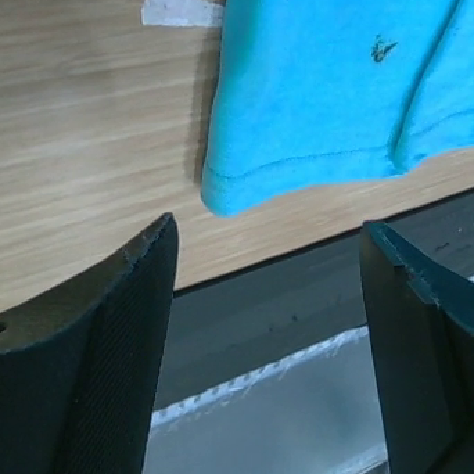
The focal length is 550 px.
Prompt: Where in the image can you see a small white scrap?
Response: column 176, row 6

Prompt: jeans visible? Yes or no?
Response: No

